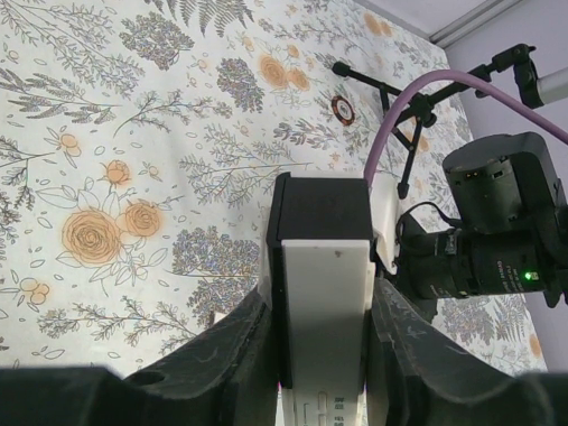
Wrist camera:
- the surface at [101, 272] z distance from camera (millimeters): 341
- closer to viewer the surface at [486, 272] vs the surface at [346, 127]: surface at [486, 272]
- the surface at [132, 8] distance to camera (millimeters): 440
